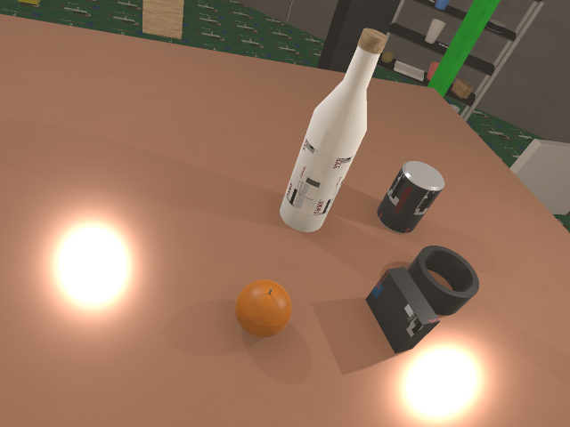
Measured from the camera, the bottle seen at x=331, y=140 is 49.9 centimetres away.
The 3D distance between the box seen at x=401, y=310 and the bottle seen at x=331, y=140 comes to 23.3 centimetres.
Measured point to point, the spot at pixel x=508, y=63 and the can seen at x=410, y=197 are 297.8 centimetres apart.
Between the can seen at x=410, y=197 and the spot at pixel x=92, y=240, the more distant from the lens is the can seen at x=410, y=197.
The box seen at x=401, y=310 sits 48.0 centimetres from the camera.
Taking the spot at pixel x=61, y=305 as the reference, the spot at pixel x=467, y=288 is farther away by 14.1 centimetres.
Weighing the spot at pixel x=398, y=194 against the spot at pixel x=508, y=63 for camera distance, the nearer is the spot at pixel x=398, y=194.
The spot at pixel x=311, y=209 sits 58.1 centimetres from the camera.
